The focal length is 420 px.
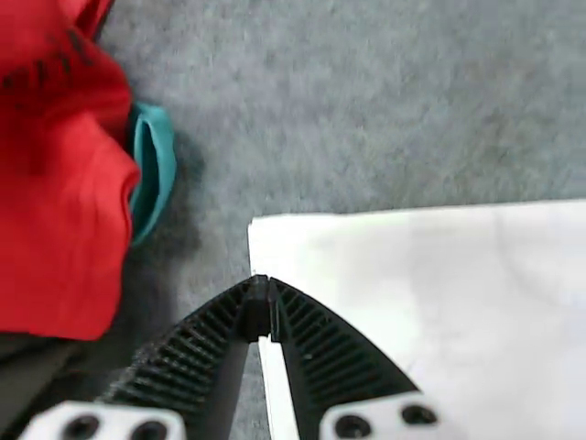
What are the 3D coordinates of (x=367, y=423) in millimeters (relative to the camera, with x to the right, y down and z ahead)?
(15, 36, 73)

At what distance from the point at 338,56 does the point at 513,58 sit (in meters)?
0.08

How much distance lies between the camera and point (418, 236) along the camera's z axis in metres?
0.19

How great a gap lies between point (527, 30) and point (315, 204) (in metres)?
0.13

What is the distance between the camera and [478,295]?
186mm

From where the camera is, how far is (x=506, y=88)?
194 millimetres

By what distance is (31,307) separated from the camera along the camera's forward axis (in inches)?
5.03

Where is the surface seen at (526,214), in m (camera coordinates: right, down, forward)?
(0.110, 0.000, 0.189)

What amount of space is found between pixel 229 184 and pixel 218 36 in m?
0.07

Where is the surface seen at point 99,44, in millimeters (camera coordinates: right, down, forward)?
(-83, -78, 190)

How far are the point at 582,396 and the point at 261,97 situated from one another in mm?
197

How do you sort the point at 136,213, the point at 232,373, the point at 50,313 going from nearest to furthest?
the point at 232,373 → the point at 50,313 → the point at 136,213

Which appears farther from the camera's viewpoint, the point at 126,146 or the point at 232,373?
the point at 126,146

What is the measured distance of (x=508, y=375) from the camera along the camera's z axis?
184mm

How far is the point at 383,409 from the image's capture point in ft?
0.25

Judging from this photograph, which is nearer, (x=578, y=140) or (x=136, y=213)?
(x=136, y=213)

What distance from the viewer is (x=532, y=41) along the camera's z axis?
7.71 inches

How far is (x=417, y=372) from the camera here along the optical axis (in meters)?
0.18

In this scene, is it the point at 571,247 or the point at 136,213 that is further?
the point at 571,247

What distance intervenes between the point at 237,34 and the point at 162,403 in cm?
16.3

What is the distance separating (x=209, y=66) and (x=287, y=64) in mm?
35

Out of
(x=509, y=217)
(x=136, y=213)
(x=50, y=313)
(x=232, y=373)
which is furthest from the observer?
(x=509, y=217)

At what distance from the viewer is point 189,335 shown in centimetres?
9.9
